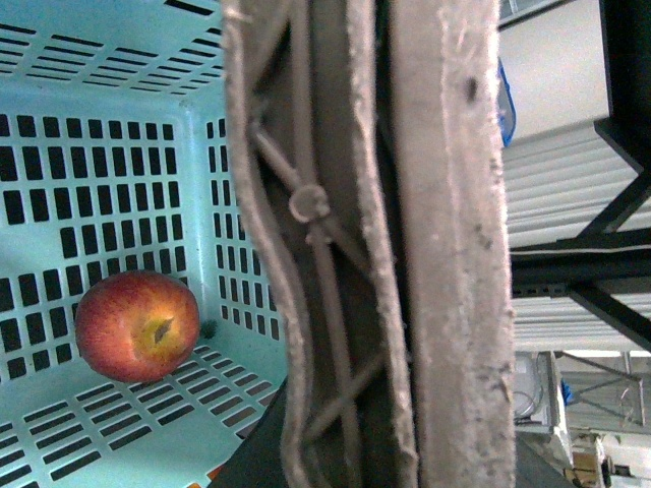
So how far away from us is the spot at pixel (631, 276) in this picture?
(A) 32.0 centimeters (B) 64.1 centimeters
B
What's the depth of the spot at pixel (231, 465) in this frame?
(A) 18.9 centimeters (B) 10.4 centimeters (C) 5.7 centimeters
C
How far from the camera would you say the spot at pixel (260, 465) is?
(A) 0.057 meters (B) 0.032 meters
A
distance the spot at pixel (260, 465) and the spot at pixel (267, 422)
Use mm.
9 millimeters.
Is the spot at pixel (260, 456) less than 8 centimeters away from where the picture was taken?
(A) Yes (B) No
A
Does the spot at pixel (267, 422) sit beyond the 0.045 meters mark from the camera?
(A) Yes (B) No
A
